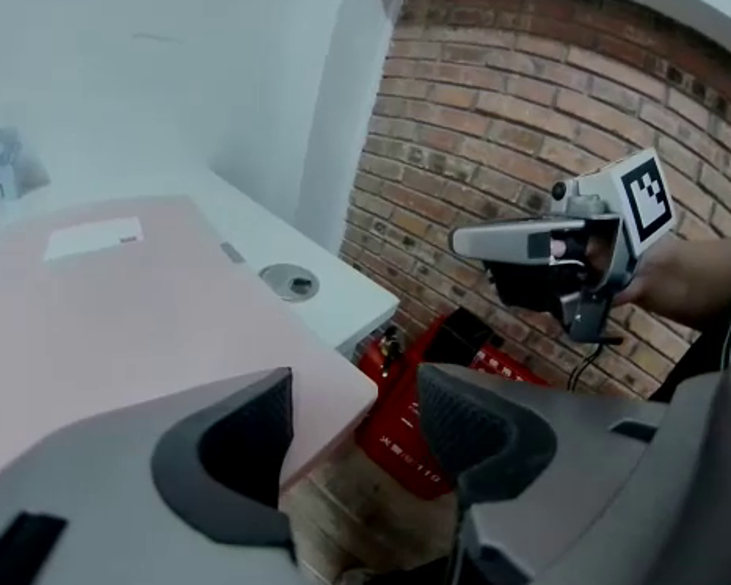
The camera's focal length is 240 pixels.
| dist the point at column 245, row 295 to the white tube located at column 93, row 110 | No white tube in this image. |
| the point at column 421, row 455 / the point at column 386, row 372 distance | 27.4 centimetres. |
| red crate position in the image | column 397, row 433 |
